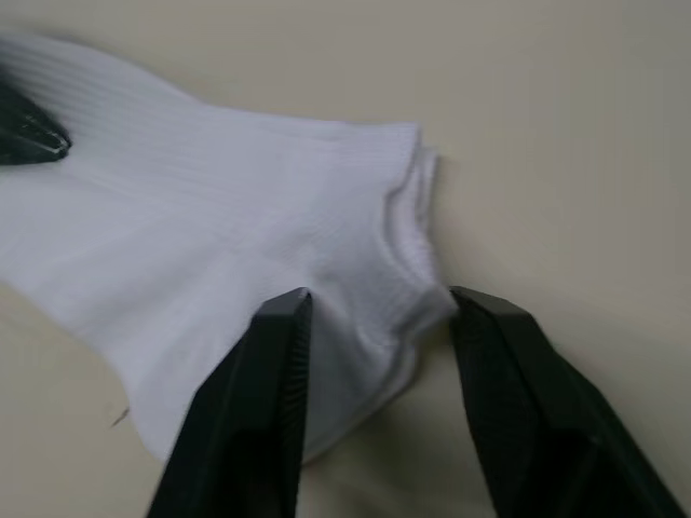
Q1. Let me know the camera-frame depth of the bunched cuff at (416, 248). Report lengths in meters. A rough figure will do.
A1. 0.09 meters

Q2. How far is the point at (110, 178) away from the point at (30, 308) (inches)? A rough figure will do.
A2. 2 inches

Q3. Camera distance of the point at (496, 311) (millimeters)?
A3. 75 millimeters

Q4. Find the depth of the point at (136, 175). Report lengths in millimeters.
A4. 136 millimeters

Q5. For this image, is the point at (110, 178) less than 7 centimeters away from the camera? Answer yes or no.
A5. no

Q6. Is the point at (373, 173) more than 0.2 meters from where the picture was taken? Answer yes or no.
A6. no

